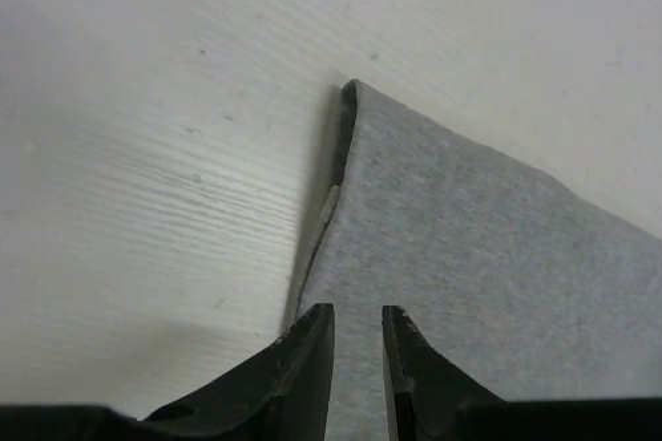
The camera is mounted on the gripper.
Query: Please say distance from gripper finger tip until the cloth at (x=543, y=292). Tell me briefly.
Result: Close to 17.3 cm.
